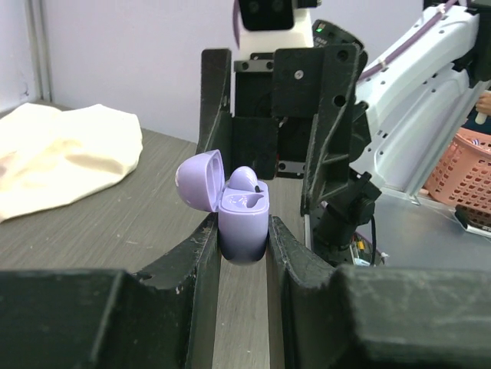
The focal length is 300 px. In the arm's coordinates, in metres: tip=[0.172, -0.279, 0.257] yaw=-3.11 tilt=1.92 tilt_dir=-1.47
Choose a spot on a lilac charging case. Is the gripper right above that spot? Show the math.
Lilac charging case: at (242, 209)
Spot straight below the gripper: (241, 219)
Gap right in the picture ~ -0.004 m
Gap up in the picture ~ -0.026 m, ignoring height (the point only appears above the landing spot because of the viewpoint)
Picture right, in the arm's axes = (cos(yaw), sin(yaw)) = (cos(-3.11), sin(-3.11)) = (-1.000, -0.032)
Picture up, in the arm's axes = (-sin(yaw), cos(yaw)) = (0.032, -1.000)
Move = gap right * picture right + gap up * picture up = -0.004 * (-1.000, -0.032) + (-0.026) * (0.032, -1.000) = (0.003, 0.026) m
Target = tip + move = (0.172, -0.279) + (0.003, 0.026) = (0.175, -0.253) m
Distance to move = sqrt(0.003**2 + 0.026**2) = 0.026 m
Lined up (within 0.02 m)? 0.026 >= 0.02, so no
